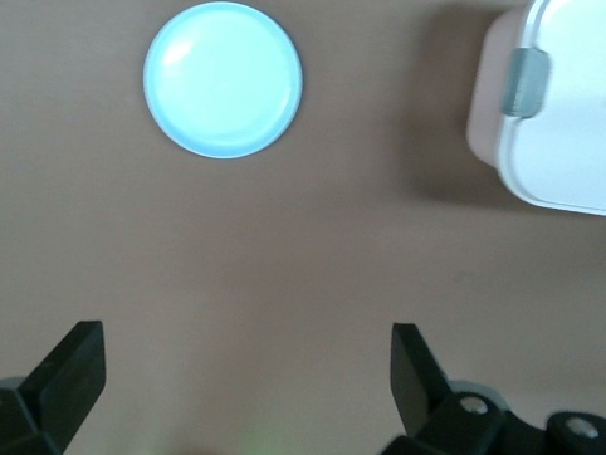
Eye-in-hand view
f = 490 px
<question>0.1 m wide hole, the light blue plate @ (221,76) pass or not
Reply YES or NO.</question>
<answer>NO</answer>
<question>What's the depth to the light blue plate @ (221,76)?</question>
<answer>59.3 cm</answer>
